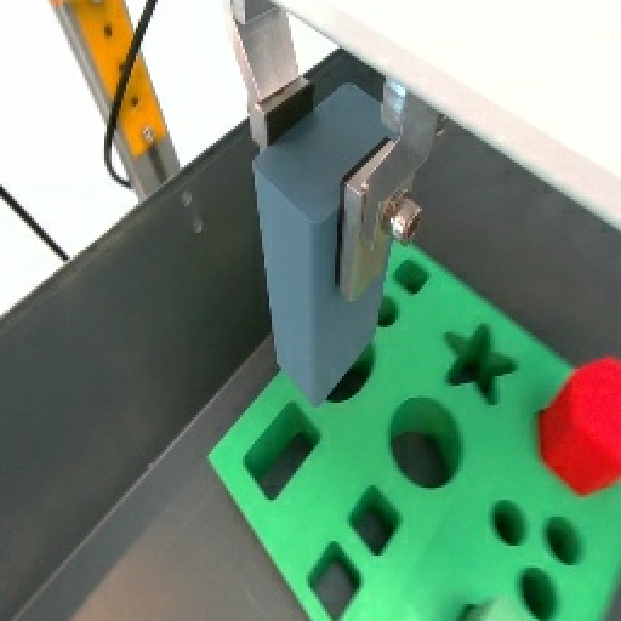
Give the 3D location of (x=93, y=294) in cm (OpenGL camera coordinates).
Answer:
(-14.9, 0.8, -26.7)

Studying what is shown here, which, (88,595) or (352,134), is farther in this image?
(88,595)

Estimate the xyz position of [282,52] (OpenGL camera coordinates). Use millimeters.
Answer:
(-7, 63, -123)

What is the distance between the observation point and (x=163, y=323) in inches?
12.16

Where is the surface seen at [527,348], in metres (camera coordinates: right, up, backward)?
(0.178, -0.022, -0.299)

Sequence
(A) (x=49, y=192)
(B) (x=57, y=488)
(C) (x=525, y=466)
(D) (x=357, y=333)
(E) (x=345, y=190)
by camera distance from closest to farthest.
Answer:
(E) (x=345, y=190) < (D) (x=357, y=333) < (C) (x=525, y=466) < (B) (x=57, y=488) < (A) (x=49, y=192)

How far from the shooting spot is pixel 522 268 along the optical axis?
34.5cm

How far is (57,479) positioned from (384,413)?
0.250 meters

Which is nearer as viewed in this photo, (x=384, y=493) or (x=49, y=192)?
(x=384, y=493)

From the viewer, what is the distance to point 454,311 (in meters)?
0.321

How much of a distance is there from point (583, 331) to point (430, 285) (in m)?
0.131

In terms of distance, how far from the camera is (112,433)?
0.303 metres

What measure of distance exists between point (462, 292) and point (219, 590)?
26.9 cm

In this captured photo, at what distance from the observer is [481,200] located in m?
0.363

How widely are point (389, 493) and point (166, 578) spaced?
0.180 meters

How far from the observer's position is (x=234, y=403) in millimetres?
355

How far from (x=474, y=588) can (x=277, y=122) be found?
232mm

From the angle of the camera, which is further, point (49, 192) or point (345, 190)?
point (49, 192)

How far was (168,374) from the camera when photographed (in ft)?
1.062

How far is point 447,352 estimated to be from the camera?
30.3 cm

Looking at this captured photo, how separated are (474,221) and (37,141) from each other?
1.417 feet

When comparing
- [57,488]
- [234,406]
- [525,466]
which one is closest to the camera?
[525,466]

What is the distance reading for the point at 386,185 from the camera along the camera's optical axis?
110mm
